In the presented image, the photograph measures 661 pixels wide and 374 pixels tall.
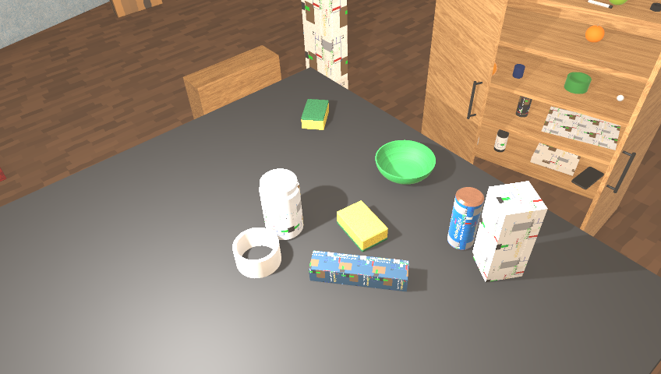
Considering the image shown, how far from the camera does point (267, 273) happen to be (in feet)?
3.248

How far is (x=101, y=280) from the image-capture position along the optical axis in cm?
100.1

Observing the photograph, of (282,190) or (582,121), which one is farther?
(582,121)

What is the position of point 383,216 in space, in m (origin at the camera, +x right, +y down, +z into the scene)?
(0.117, 0.066, 1.101)

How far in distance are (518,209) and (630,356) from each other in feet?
1.027

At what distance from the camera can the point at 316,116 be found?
1.322 metres

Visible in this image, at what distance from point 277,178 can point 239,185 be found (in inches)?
8.86

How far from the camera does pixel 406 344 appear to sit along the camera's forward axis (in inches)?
34.60

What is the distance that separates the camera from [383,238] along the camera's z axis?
103.9 cm

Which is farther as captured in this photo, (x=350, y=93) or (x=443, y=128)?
(x=443, y=128)

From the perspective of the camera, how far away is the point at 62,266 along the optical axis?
102.9 cm

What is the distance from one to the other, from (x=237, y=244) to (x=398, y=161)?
0.454 meters

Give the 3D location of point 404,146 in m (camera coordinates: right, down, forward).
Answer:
(0.179, -0.100, 1.225)

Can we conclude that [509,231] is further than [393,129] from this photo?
No

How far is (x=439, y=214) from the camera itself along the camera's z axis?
1.100 m

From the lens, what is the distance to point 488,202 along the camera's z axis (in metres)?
0.899

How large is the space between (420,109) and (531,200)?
1.895 m
